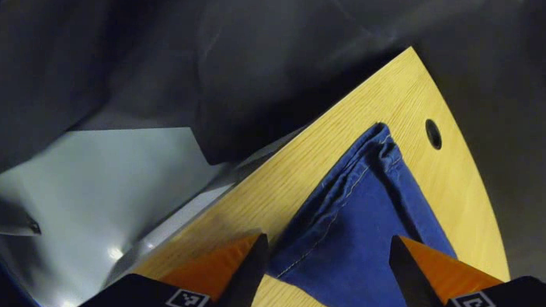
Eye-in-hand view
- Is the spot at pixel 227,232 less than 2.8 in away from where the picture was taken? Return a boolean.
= False
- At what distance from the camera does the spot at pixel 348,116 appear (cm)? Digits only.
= 25.9
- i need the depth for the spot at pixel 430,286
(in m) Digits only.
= 0.078
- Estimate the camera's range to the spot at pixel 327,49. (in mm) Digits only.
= 493
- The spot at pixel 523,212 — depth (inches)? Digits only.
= 15.6
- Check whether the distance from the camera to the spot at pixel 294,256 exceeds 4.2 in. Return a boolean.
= True
